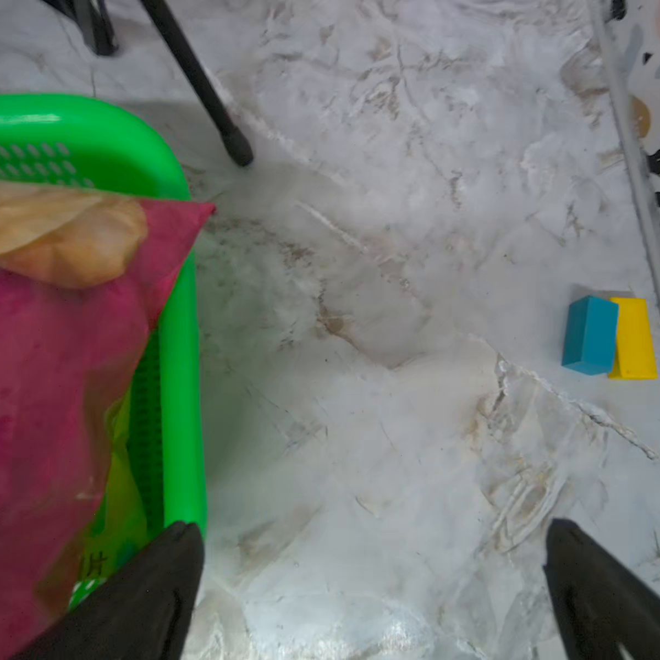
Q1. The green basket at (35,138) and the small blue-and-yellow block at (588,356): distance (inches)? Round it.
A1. ~14 in.

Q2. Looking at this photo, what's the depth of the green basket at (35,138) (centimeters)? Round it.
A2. ~19 cm.

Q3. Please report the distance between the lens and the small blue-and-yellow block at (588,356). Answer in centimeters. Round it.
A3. ~27 cm.

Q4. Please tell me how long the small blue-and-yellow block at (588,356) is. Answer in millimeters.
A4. ~54 mm.

